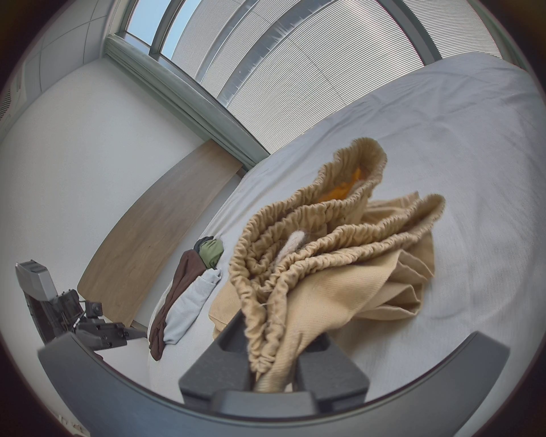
Prompt: Please report how much more distance separates the camera from the spot at column 272, row 124 than from the spot at column 216, row 280.
Response: About 688 millimeters further away.

Prompt: Estimate how far from the lens the spot at column 366, row 95 is.
Response: Estimated at 538 millimeters.

Prompt: What's the distance between the spot at column 258, row 108 and the spot at column 272, row 122?
Response: approx 155 millimeters

